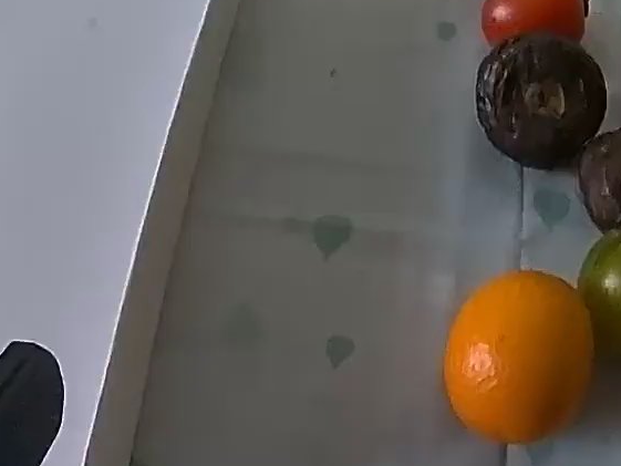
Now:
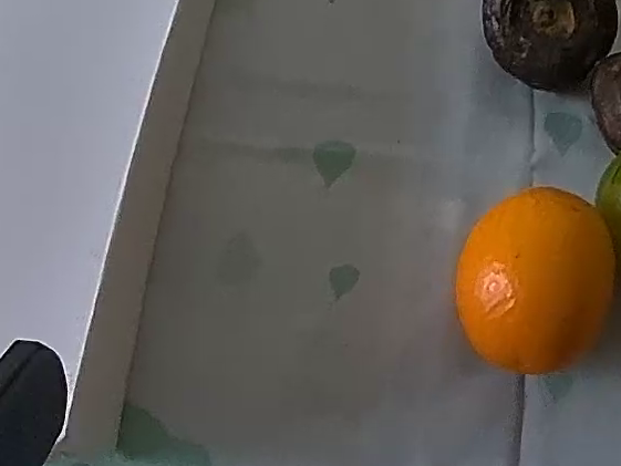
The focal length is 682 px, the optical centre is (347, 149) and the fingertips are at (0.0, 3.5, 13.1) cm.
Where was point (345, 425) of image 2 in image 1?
out of view
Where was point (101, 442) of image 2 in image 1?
out of view
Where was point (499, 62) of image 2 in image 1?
[492, 141]
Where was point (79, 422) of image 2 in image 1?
out of view
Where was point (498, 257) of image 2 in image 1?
[484, 337]
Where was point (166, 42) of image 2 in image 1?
[175, 113]
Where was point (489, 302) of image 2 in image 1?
[475, 379]
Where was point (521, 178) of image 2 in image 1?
[510, 256]
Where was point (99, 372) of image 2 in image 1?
[109, 429]
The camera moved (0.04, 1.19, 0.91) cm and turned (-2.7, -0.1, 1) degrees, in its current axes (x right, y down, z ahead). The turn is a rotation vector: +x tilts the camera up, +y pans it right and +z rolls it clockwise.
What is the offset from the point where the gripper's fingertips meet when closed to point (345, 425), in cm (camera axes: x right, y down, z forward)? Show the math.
Same point in image 1: out of view, so can't triangulate
Depth ~ 14.9 cm
Right of the camera ~ 0.0 cm
Down from the camera ~ 6.4 cm
Offset = (right, down, depth) - fingertips = (0.0, 6.4, 14.9) - (0.0, 3.5, 13.1) = (0.0, 2.9, 1.8) cm
Between the fingers? no
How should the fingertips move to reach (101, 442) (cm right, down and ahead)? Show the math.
Same point in image 1: out of view, so can't triangulate
Depth ~ 14.1 cm
Right of the camera ~ -5.7 cm
Down from the camera ~ 6.8 cm
Offset = (right, down, depth) - fingertips = (-5.7, 6.8, 14.1) - (0.0, 3.5, 13.1) = (-5.7, 3.3, 1.0) cm
Between the fingers? no
